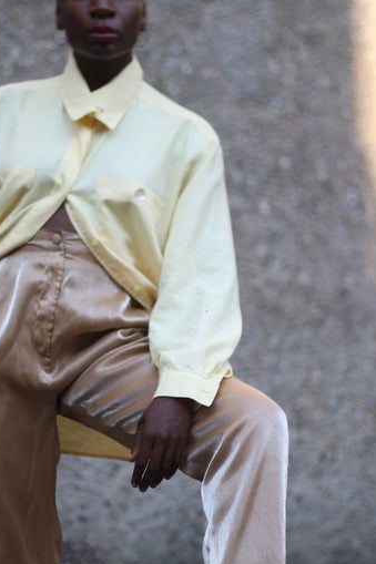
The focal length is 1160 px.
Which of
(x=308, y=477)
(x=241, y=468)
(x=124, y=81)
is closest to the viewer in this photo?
(x=241, y=468)

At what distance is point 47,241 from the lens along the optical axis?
2698 mm

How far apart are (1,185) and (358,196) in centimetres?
283

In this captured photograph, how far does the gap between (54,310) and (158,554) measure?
268 centimetres

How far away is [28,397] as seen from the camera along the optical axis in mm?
2641

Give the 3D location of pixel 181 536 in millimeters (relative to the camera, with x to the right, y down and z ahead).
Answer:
(-29, 1120, 5065)

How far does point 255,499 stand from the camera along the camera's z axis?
2.31 metres

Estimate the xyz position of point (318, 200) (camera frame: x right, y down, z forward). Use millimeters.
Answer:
(589, -369, 5252)

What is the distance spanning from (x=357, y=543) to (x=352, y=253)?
131 centimetres

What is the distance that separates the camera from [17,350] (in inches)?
103

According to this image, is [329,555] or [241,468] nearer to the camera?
[241,468]

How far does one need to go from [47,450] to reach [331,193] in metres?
2.84

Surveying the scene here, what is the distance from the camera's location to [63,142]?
2.77 m

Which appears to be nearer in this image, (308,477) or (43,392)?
(43,392)

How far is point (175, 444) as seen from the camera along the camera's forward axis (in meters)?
2.38

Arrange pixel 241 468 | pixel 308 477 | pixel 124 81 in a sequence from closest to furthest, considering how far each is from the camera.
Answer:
pixel 241 468, pixel 124 81, pixel 308 477

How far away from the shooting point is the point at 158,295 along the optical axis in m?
2.67

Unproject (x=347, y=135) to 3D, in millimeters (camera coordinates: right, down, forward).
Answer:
(726, -665, 5314)

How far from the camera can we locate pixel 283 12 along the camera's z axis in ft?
17.3

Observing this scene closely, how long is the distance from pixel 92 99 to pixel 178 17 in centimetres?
248

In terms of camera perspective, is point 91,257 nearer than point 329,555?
Yes

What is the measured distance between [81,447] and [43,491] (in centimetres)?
21

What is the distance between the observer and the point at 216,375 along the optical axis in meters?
2.47
